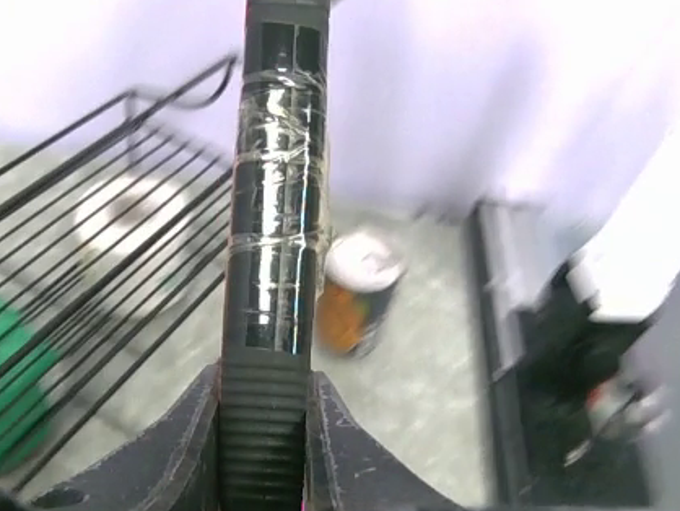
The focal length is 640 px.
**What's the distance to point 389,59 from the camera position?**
728 millimeters

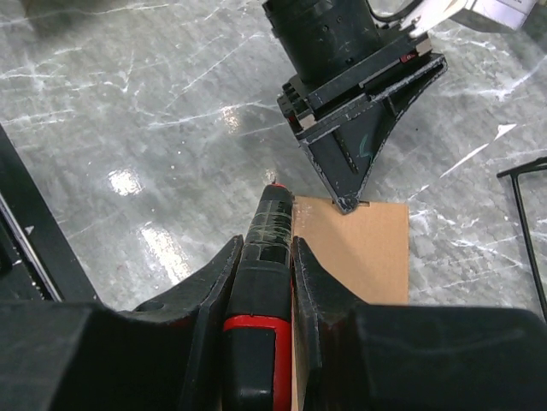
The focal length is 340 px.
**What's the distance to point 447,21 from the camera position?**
355 millimeters

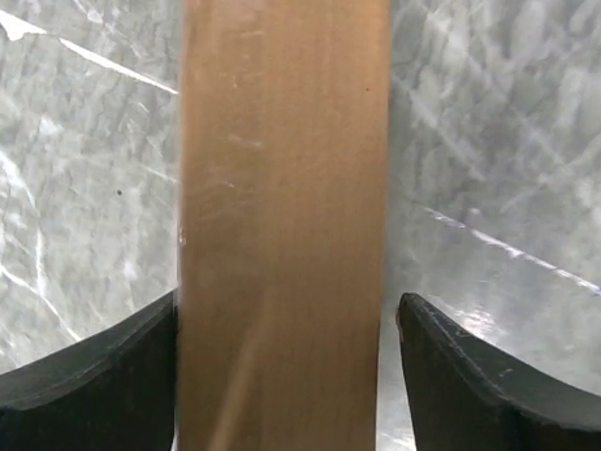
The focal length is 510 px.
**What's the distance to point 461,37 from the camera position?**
215 millimeters

